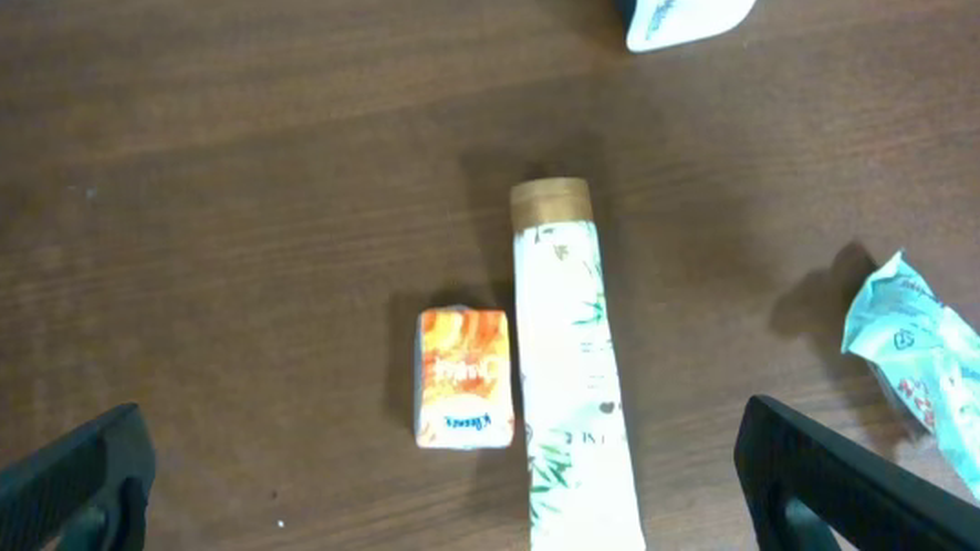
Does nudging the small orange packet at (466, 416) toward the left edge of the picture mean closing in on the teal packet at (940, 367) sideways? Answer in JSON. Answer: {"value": "no"}
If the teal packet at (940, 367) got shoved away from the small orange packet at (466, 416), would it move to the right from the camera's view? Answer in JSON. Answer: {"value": "yes"}
